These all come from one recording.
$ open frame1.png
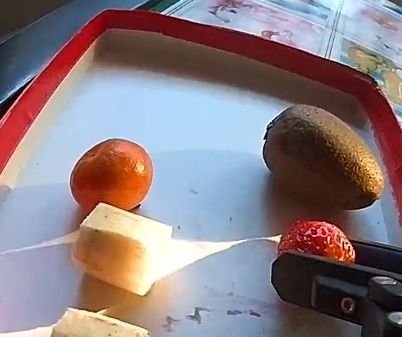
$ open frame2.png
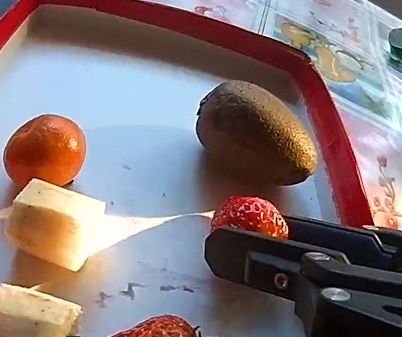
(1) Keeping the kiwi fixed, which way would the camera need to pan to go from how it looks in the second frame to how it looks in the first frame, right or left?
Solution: left
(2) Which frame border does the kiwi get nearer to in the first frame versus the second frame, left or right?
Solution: right
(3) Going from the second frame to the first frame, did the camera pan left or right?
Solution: left
